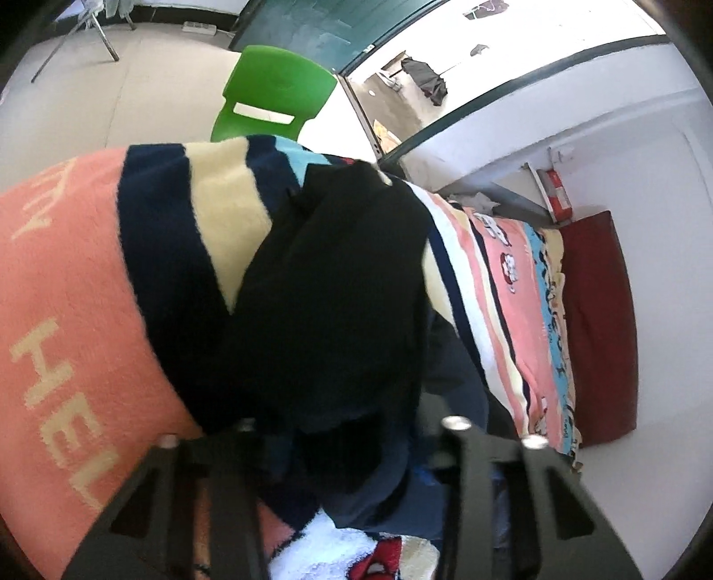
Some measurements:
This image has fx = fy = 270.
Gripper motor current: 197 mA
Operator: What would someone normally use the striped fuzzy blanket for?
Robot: It is normally used to keep warm or to cover a bed.
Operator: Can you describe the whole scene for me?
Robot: A gripper is held over a bed or similar surface covered with a colourful striped, fuzzy blanket, with dark clothing or fabric bunched up in front of it. Beyond the blanket there is a pale tiled floor, plain light walls and an opening to a brighter area. A dark red padded-looking panel stands at the far end of the blanket.
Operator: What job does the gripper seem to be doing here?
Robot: It seems to be handling or picking up the dark fabric lying on the blanket.
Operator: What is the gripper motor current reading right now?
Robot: 197 mA
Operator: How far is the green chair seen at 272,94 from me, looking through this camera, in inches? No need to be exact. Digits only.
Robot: 18
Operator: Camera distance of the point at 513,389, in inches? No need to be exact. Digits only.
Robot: 15
